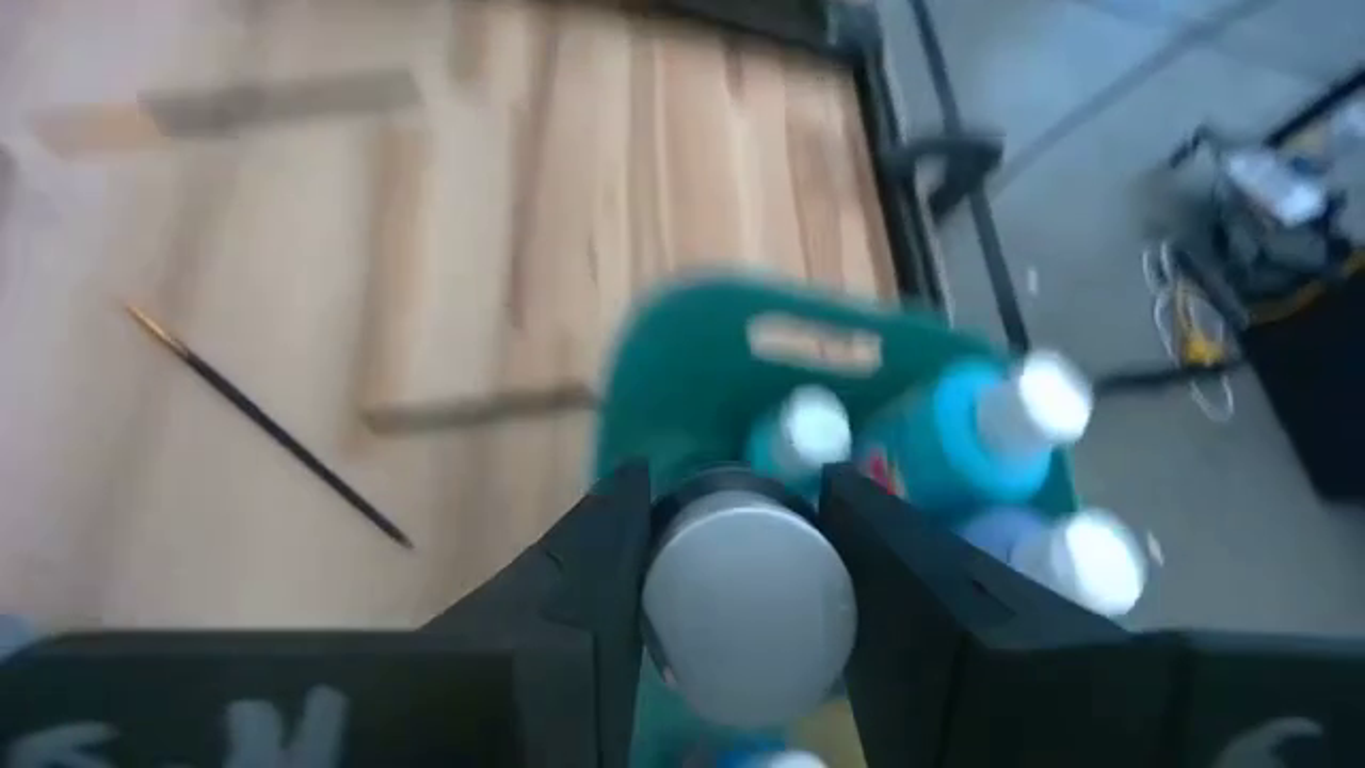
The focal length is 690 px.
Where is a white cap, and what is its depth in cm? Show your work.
Location: (1035, 406)
Endpoints: (1008, 379), (1065, 445)
Apparent size = sqrt((1065 - 1008)^2 + (445 - 379)^2) = 87 px
Real size: about 2.7 cm
Depth = focal length * real size / apparent size = 690 * 2.7 / 87 = 21.4 cm
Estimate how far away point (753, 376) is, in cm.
31.2
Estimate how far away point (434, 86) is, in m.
0.40
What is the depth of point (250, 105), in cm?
35.7
